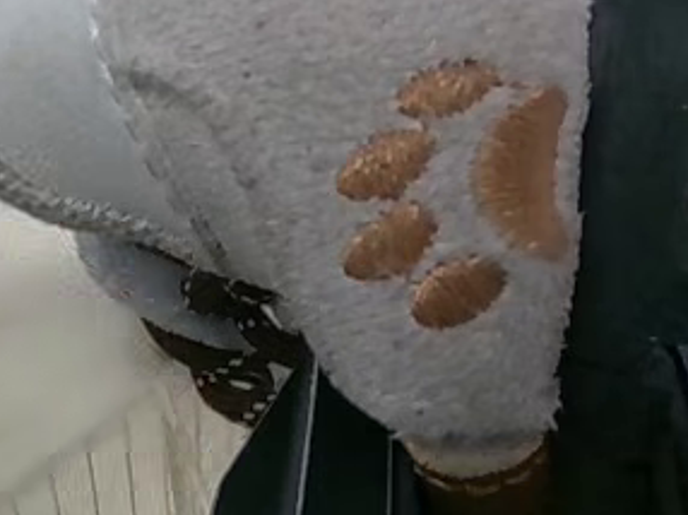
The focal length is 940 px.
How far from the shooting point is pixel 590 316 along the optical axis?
6.2 cm

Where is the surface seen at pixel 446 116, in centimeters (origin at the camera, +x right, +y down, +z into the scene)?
(0.7, -0.9, 6.0)

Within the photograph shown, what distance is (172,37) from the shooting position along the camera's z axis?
66 millimetres

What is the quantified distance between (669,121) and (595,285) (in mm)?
12

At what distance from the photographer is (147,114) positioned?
71 mm

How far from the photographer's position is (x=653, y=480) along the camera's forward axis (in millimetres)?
69

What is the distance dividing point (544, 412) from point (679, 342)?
11mm

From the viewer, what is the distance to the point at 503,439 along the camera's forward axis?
6.4cm

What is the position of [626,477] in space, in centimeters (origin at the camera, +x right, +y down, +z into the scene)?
(2.1, 1.6, 6.8)

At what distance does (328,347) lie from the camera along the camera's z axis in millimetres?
63

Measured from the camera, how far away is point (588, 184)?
0.201 ft

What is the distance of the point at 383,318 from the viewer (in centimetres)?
6.2

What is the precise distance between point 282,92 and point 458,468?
28mm

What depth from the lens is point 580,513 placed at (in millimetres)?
70

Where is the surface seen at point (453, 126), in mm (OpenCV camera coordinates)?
(7, -8, 60)

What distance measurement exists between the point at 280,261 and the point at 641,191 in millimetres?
25
